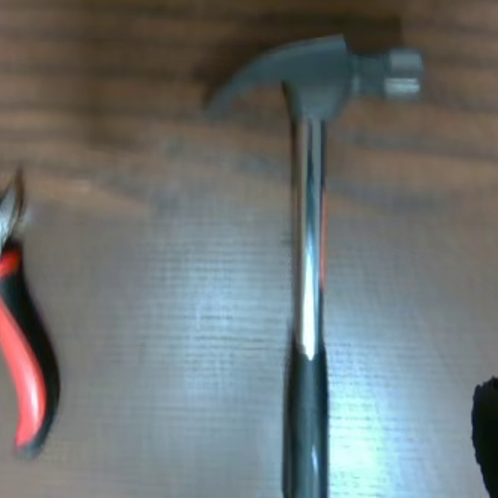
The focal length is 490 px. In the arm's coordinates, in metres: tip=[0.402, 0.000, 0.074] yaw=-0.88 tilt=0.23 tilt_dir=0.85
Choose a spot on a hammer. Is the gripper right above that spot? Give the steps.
Hammer: at (324, 75)
Spot straight below the gripper: (242, 270)
Offset right in the image ≈ 0.024 m
Offset up in the image ≈ 0.066 m
Image right, in the arm's axes = (cos(yaw), sin(yaw)) = (cos(-0.88), sin(-0.88)) = (0.637, -0.771)
Image up, in the arm's axes = (-sin(yaw), cos(yaw)) = (0.771, 0.637)
Move = offset right × image right + offset up × image up = 0.024 × (0.637, -0.771) + 0.066 × (0.771, 0.637) = (0.066, 0.024) m
Goal = tip + move = (0.402, 0.000) + (0.066, 0.024) = (0.468, 0.024) m
Length of the move = √(0.066² + 0.024²) = 0.070 m
Lined up (within 0.02 m)? 0.070 ≥ 0.02, so no
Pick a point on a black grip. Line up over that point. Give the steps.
Black grip: at (308, 375)
Spot straight below the gripper: (242, 270)
Offset right in the image ≈ 0.025 m
Offset up in the image ≈ -0.037 m
Image right, in the arm's axes = (cos(yaw), sin(yaw)) = (cos(-0.88), sin(-0.88)) = (0.637, -0.771)
Image up, in the arm's axes = (-sin(yaw), cos(yaw)) = (0.771, 0.637)
Move = offset right × image right + offset up × image up = 0.025 × (0.637, -0.771) + (-0.037) × (0.771, 0.637) = (-0.013, -0.043) m
Goal = tip + move = (0.402, 0.000) + (-0.013, -0.043) = (0.389, -0.043) m
Length of the move = √((-0.013)² + (-0.043)²) = 0.045 m
Already lined up (within 0.02 m)? 0.045 ≥ 0.02, so no
